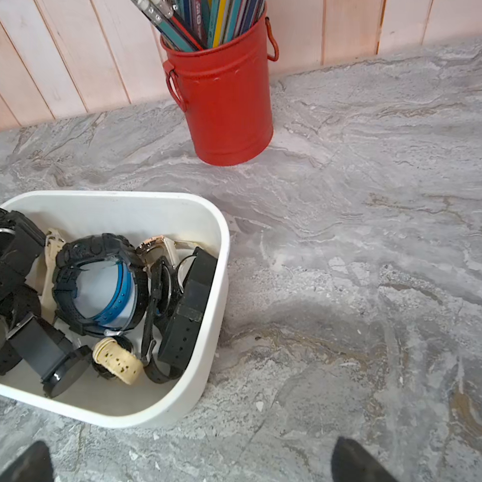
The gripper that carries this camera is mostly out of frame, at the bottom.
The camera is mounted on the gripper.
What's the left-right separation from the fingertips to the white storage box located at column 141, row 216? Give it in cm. left by 5.3
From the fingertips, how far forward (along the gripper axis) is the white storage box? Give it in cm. 22.9
